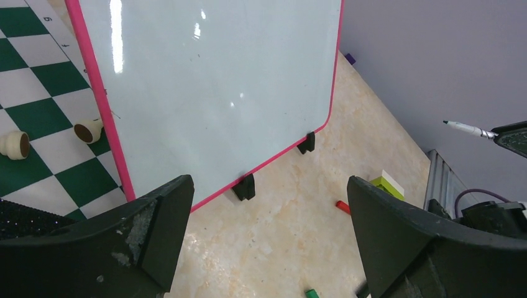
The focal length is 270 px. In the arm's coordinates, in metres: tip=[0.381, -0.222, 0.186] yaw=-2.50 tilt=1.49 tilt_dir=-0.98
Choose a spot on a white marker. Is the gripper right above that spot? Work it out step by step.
White marker: pixel (475, 130)
Where the gripper would land: (179, 249)
Gap right in the image ≈ 0.262 m
Gap up in the image ≈ 0.124 m
Image right, in the arm's axes = (cos(yaw), sin(yaw)) = (cos(-2.50), sin(-2.50)) = (-0.801, -0.598)
Image up, in the arm's axes = (-sin(yaw), cos(yaw)) = (0.598, -0.801)
Move = gap right × image right + gap up × image up = 0.262 × (-0.801, -0.598) + 0.124 × (0.598, -0.801) = (-0.136, -0.256) m
Goal = tip + move = (0.381, -0.222) + (-0.136, -0.256) = (0.245, -0.478) m
Distance to move = √((-0.136)² + (-0.256)²) = 0.290 m
Lined up (within 0.02 m)? 0.290 ≥ 0.02, so no
